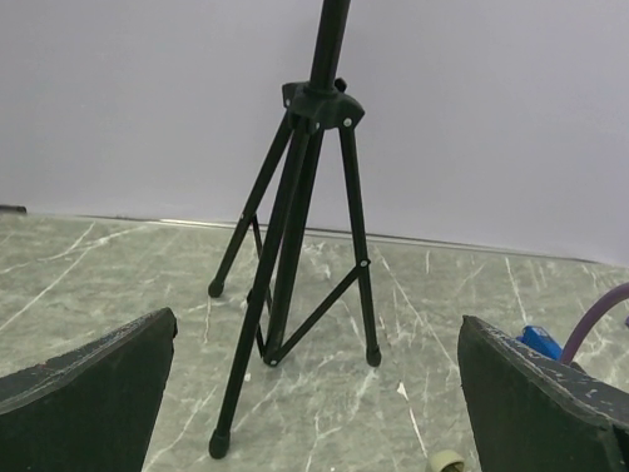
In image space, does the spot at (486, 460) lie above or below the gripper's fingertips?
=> below
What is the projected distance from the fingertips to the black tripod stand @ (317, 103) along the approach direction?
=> ~242 millimetres
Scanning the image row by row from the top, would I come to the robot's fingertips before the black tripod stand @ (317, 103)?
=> no
